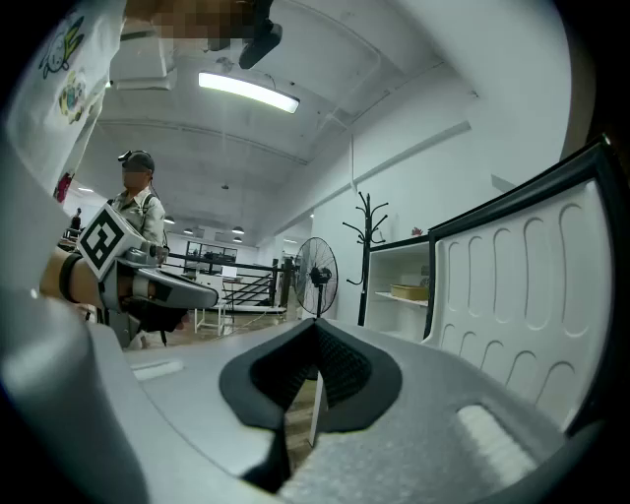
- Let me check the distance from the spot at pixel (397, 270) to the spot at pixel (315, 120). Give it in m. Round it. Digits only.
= 2.5
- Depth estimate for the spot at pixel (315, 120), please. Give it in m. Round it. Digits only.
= 2.0
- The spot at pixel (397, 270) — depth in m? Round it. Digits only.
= 0.7
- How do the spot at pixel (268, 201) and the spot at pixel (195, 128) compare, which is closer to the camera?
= spot at pixel (195, 128)
